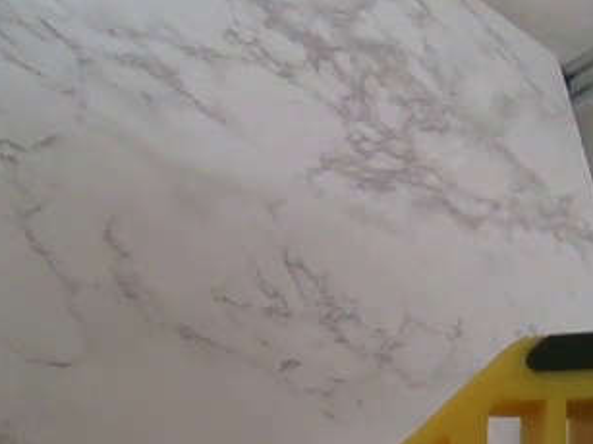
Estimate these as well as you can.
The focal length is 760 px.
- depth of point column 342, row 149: 47.0 centimeters
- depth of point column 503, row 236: 56.4 centimeters
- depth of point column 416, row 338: 44.1 centimeters
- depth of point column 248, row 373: 34.5 centimeters
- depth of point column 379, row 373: 40.6 centimeters
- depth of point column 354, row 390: 38.8 centimeters
